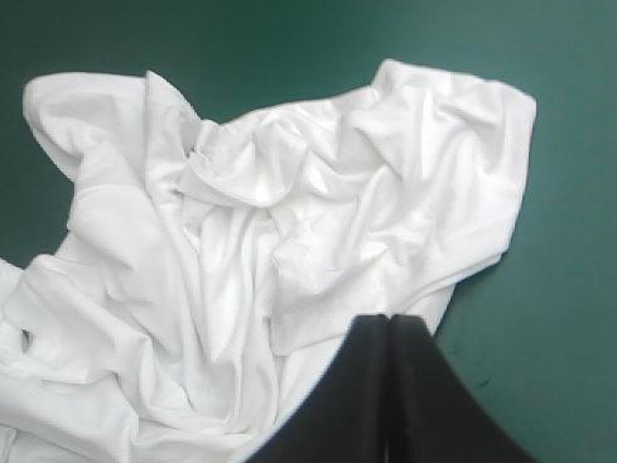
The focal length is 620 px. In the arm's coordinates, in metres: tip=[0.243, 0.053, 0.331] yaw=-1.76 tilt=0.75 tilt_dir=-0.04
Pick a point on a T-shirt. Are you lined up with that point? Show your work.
T-shirt: at (268, 237)
Spot straight below the gripper: (439, 417)
Offset right in the picture: about -0.108 m
Offset up in the picture: about 0.108 m
Picture right, in the arm's axes = (cos(yaw), sin(yaw)) = (cos(-1.76), sin(-1.76)) = (-0.188, -0.982)
Picture up, in the arm's axes = (-sin(yaw), cos(yaw)) = (0.982, -0.188)
Move = offset right * picture right + offset up * picture up = -0.108 * (-0.188, -0.982) + 0.108 * (0.982, -0.188) = (0.126, 0.086) m
Goal = tip + move = (0.243, 0.053) + (0.126, 0.086) = (0.369, 0.139) m
Length of the move = sqrt(0.126^2 + 0.086^2) = 0.153 m
Lined up (within 0.02 m)? 0.153 >= 0.02, so no
